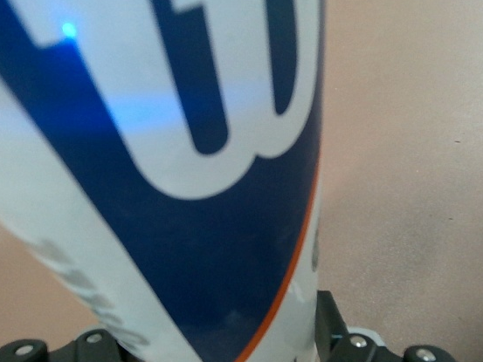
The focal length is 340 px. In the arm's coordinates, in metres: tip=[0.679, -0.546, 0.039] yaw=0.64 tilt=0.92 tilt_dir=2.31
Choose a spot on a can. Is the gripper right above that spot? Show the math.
Can: pixel (148, 105)
Going straight down, the gripper lands at: (248, 347)
Error right in the picture ~ 0.016 m (measured in the arm's xy plane; from this camera angle, the point appears left of the landing spot)
Error up in the picture ~ -0.039 m (measured in the arm's xy plane; from this camera angle, the point appears above the landing spot)
Picture right, in the arm's axes = (cos(yaw), sin(yaw)) = (cos(0.64), sin(0.64)) = (0.802, 0.597)
Picture up, in the arm's axes = (-sin(yaw), cos(yaw)) = (-0.597, 0.802)
Move = error right * picture right + error up * picture up = 0.016 * (0.802, 0.597) + (-0.039) * (-0.597, 0.802) = (0.036, -0.022) m
Target = tip + move = (0.679, -0.546) + (0.036, -0.022) = (0.715, -0.568) m
Length of the move = sqrt(0.036**2 + (-0.022)**2) = 0.042 m
Lined up (within 0.02 m)? 0.042 >= 0.02, so no
